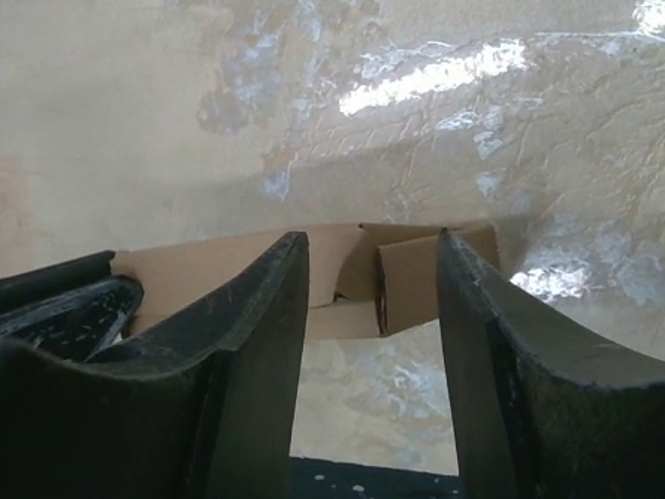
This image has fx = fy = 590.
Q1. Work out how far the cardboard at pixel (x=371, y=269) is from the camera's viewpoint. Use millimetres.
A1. around 165 millimeters

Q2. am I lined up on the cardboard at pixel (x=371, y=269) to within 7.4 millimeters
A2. no

